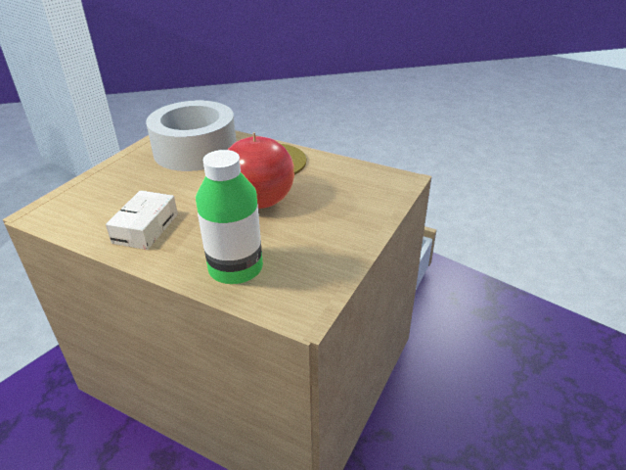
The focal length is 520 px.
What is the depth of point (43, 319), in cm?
212.3
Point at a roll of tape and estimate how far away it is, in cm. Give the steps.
Pixel: (194, 142)
Opposite edges: (151, 141), (234, 129)
Span in the image = √((234 - 151)² + (141 - 129)²) = 84 px
Physical span ≈ 10.4 cm
Depth = focal length × physical span / span in the image = 520 × 10.4 / 84 = 64.4 cm
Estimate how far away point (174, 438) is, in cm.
67.5
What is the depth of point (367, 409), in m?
0.68
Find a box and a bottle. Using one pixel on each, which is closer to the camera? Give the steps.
Box: at (142, 219), depth ≈ 52.9 cm
Bottle: at (229, 220), depth ≈ 44.5 cm
Comparison: 44.5 < 52.9
Closer to the camera: bottle
